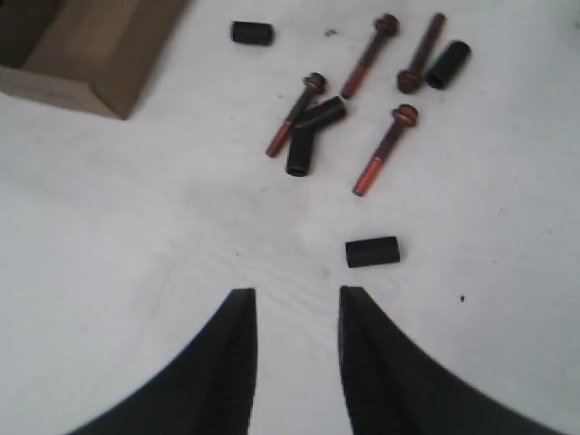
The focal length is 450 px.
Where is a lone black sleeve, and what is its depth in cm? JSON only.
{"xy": [371, 252], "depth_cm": 29.4}
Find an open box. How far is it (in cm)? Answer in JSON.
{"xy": [91, 63], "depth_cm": 42.5}
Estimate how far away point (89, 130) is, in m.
0.399
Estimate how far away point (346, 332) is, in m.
0.103
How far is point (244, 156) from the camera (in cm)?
35.7
